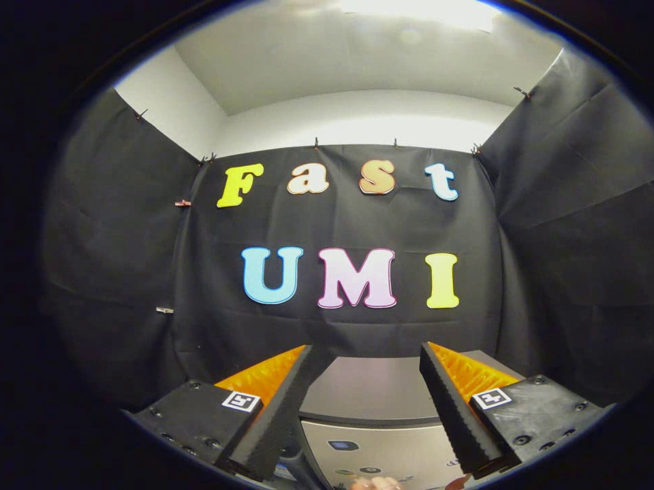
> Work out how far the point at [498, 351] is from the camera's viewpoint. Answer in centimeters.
Somewhere near 67.3cm.
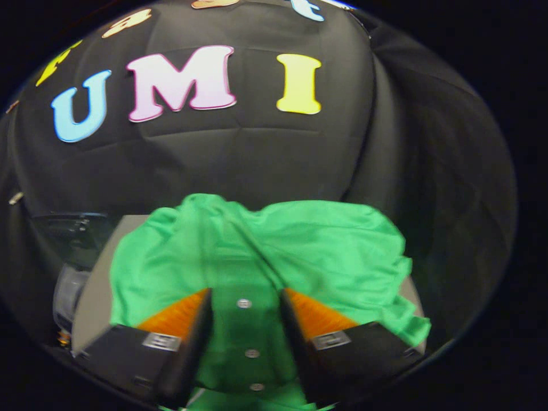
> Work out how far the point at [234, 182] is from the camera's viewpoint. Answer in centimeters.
Somewhere near 66.5cm.
